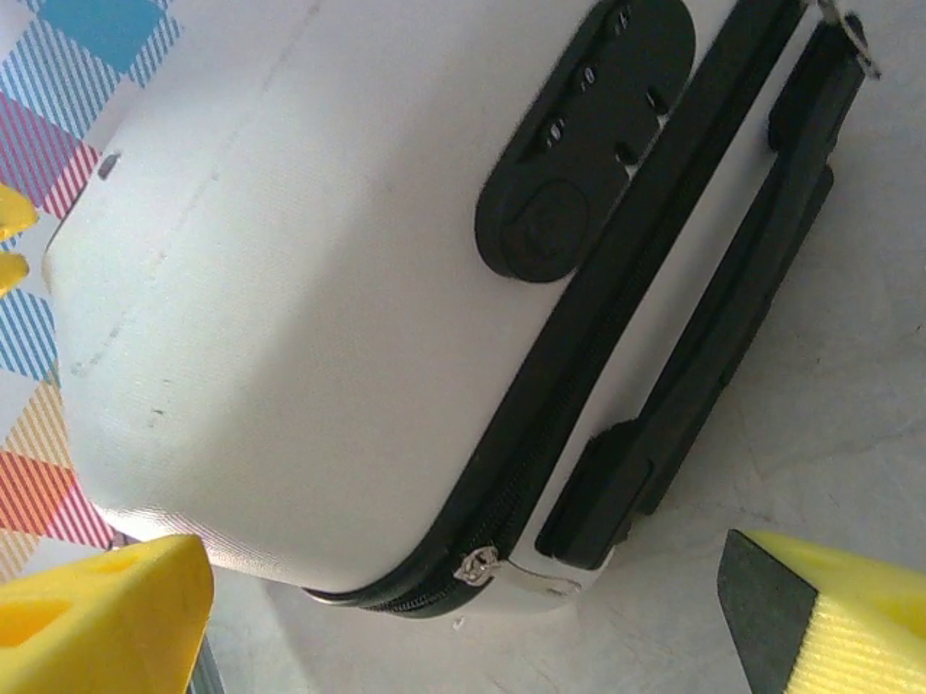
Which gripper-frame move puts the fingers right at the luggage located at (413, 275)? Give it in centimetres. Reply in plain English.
To get to the luggage located at (413, 275): 1.2 centimetres to the left, 2.7 centimetres up and 6.4 centimetres forward.
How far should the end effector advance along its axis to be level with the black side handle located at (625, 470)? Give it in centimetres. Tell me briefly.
Roughly 8.0 centimetres ahead of the tips.
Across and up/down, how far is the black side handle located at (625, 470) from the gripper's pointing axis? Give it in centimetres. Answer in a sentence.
To center the black side handle located at (625, 470) on the tool axis, the gripper moves 5.3 centimetres to the right and 4.4 centimetres down.
